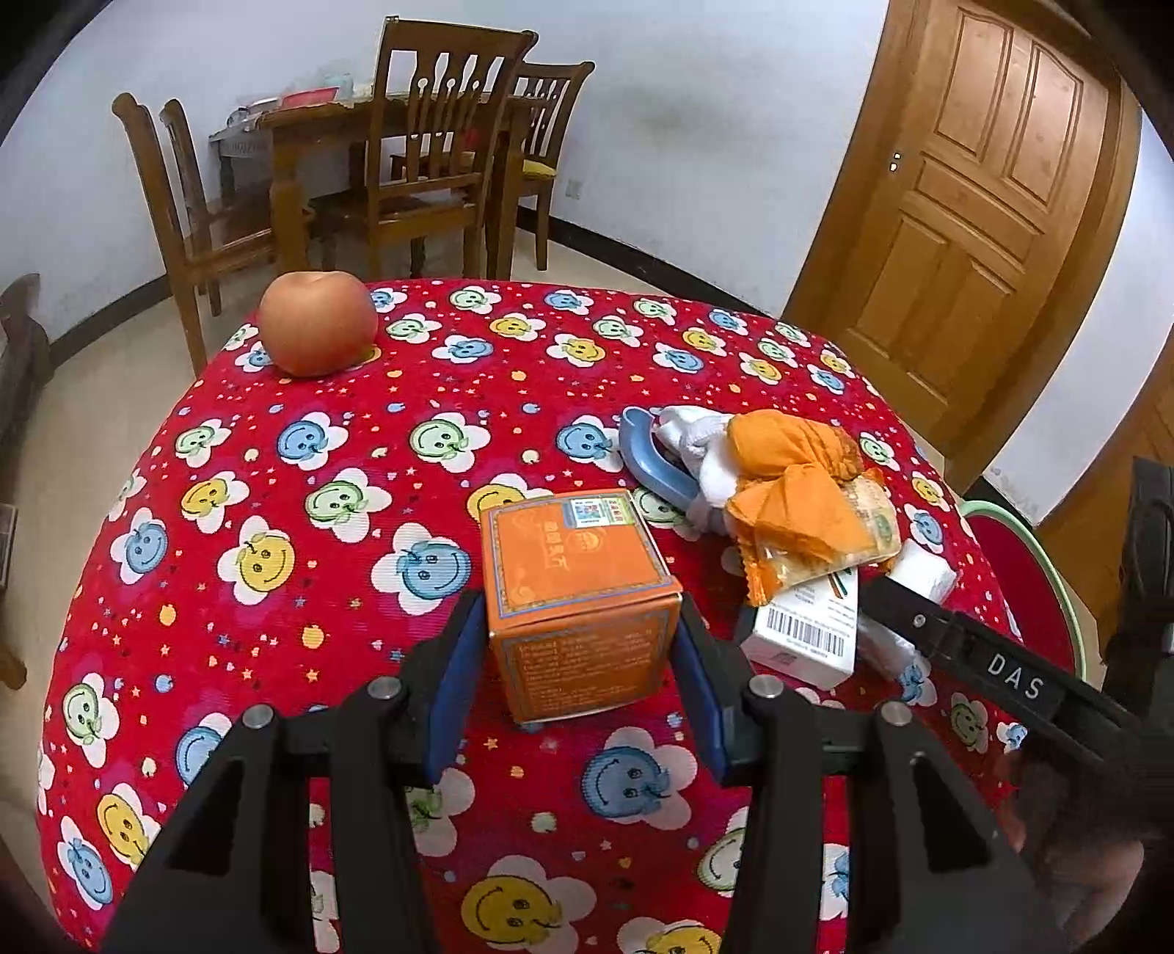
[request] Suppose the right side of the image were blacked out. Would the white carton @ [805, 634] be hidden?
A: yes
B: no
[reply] A
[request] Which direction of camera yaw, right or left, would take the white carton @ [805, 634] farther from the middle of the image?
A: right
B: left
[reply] B
